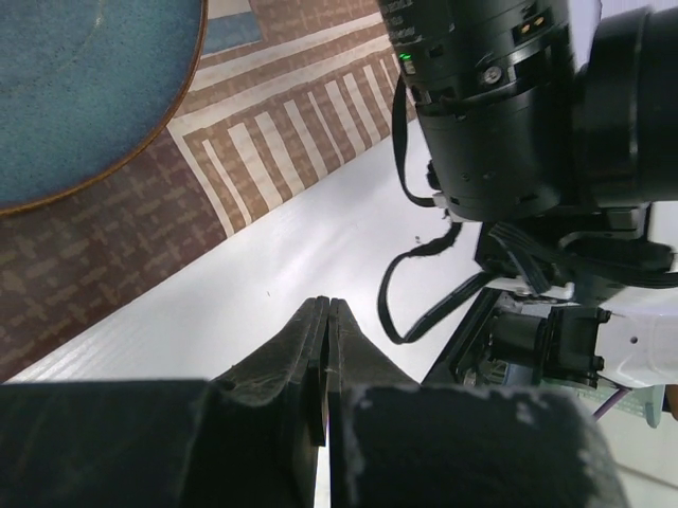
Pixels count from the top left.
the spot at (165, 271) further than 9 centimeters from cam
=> Yes
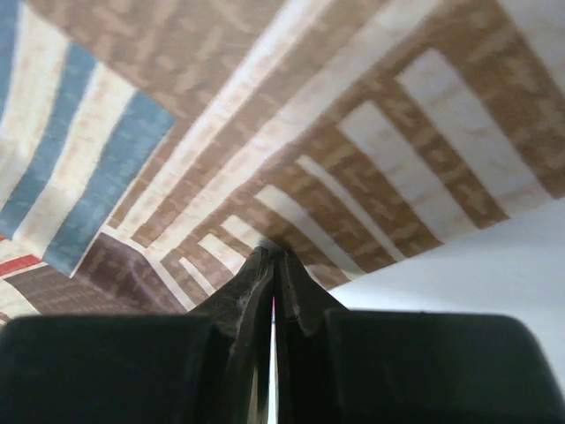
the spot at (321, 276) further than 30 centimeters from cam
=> No
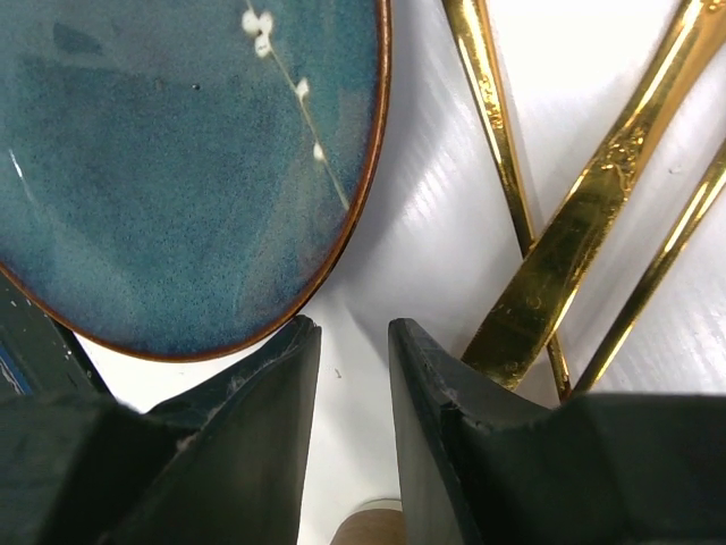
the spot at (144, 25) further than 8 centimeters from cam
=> Yes
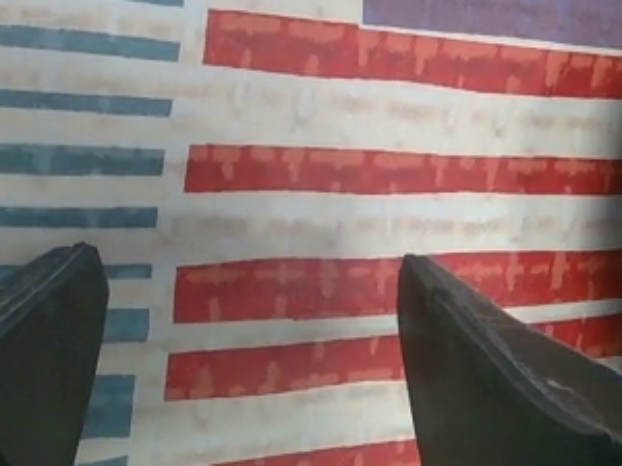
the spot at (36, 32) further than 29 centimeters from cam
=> No
